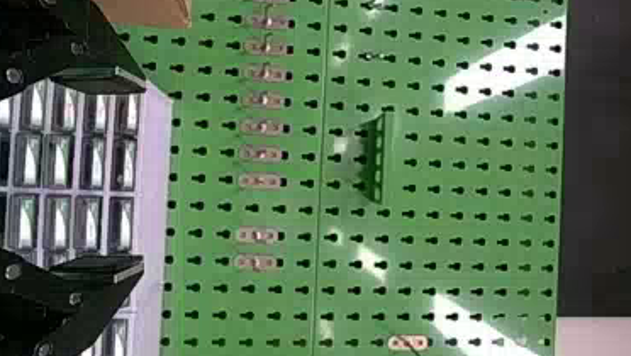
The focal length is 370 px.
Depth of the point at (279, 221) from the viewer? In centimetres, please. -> 66.6 centimetres
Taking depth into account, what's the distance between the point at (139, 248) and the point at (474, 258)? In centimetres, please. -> 59.4 centimetres
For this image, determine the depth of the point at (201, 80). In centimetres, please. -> 65.2 centimetres
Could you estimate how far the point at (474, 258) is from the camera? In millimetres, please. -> 716 millimetres
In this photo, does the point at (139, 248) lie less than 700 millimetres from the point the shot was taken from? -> yes
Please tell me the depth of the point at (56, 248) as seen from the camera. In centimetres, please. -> 47.7 centimetres
